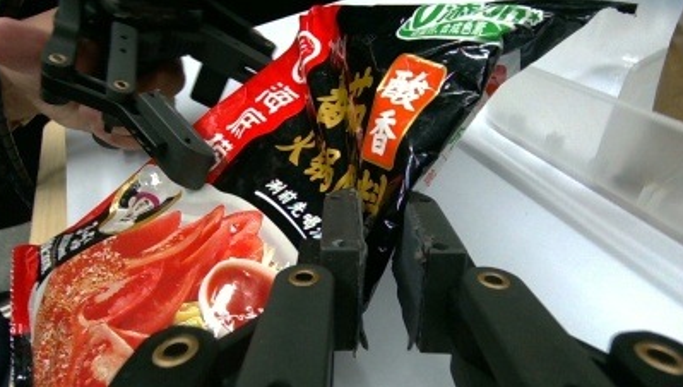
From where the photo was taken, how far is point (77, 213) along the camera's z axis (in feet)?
0.777

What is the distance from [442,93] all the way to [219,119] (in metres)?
0.116

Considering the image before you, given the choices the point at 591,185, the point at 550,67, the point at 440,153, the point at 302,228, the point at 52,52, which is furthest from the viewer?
the point at 550,67

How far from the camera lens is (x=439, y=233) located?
3.11 inches

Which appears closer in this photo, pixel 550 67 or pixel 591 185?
pixel 591 185

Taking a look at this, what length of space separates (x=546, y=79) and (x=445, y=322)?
0.146 meters

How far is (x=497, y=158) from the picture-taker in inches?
8.36

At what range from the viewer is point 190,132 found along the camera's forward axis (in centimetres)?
15.6

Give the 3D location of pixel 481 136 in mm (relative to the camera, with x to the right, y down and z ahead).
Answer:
(86, -35, 229)

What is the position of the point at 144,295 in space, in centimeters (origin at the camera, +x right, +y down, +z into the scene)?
(-6.4, 3.3, 12.0)

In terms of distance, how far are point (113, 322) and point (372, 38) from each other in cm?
12.1

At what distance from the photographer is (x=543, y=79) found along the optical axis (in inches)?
6.90

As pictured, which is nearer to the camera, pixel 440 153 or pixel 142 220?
pixel 440 153

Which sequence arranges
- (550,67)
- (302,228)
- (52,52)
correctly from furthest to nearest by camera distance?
(550,67)
(52,52)
(302,228)

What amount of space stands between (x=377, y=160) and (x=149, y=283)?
0.286ft

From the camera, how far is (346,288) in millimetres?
75

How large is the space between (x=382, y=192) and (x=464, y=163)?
13.1 cm

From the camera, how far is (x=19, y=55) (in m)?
0.179

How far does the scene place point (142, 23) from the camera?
188mm

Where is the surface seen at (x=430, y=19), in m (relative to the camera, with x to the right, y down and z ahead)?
(0.028, -0.055, 0.116)

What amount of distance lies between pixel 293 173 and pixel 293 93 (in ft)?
0.143

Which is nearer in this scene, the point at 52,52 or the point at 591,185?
the point at 52,52

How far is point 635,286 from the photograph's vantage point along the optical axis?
0.479 ft
